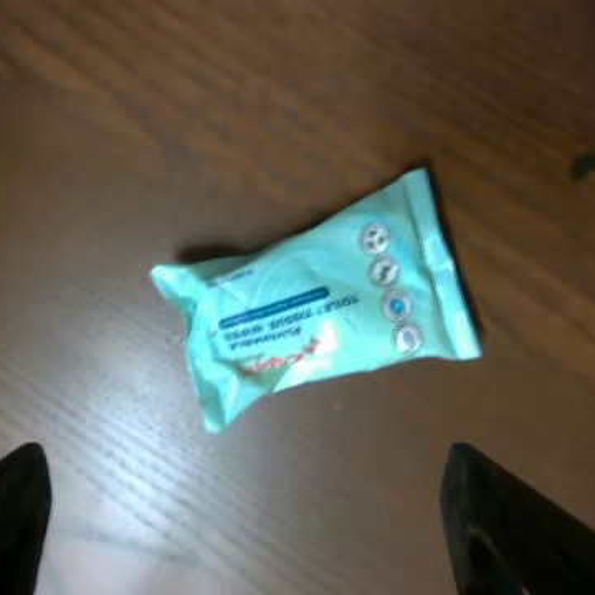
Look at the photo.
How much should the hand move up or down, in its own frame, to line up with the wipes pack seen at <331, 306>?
0.032 meters down
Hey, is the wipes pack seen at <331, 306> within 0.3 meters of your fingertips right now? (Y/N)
Y
